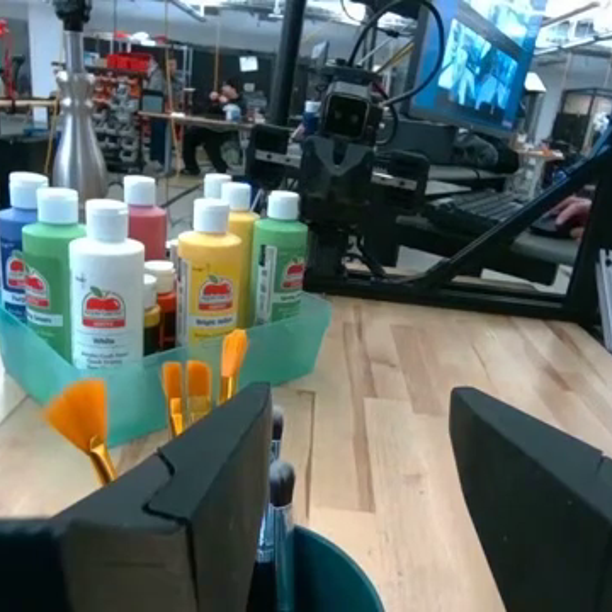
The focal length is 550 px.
Check the distance from my fingertips to the translucent green tray at (x=286, y=340).
(A) 0.19 m
(B) 0.33 m
Answer: B
